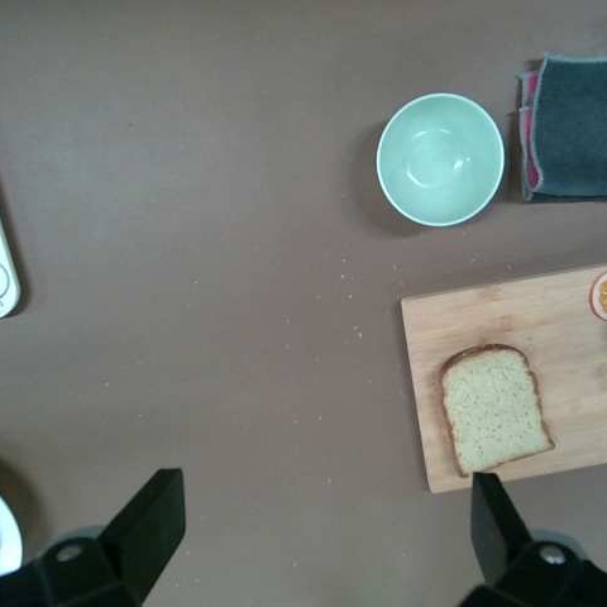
How far left or right should I steer the arm to line up with the blue bowl at x=441, y=151?
A) right by 9.1 cm B) left by 9.1 cm
-> A) right by 9.1 cm
Which side of the fingers is the bread slice at x=490, y=386 on, and how far over?
A) left by 15.0 cm B) right by 15.0 cm
-> B) right by 15.0 cm
Quick check: fingertips to the bread slice at x=490, y=386, along the approach axis, how far?
A) 75.6 cm B) 36.0 cm
-> B) 36.0 cm
Need the vertical delta between the gripper's pointing axis and the blue bowl at x=441, y=151 in gripper coordinates.
A) up by 17.5 cm B) down by 17.5 cm
-> A) up by 17.5 cm
After going 22 cm forward, am I still short of the blue bowl at x=441, y=151?
A) No B) Yes
-> B) Yes
